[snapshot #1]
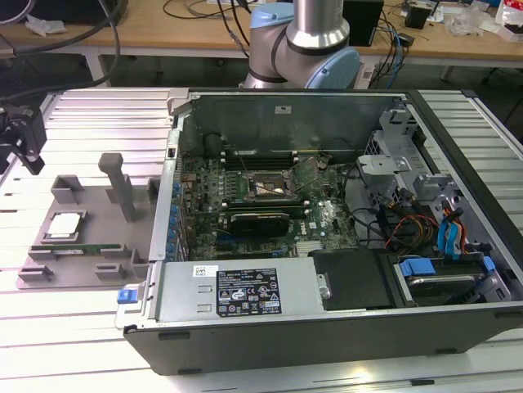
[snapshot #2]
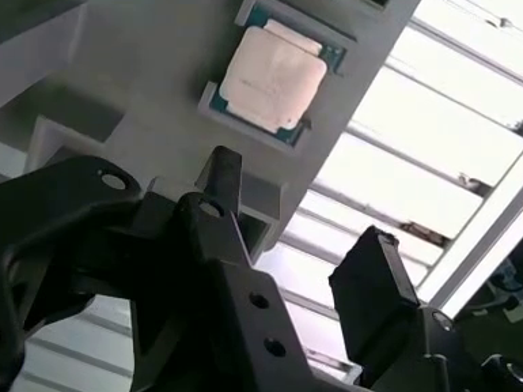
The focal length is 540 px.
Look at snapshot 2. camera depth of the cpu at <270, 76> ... 25.8 cm
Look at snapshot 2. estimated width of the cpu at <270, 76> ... 4.3 cm
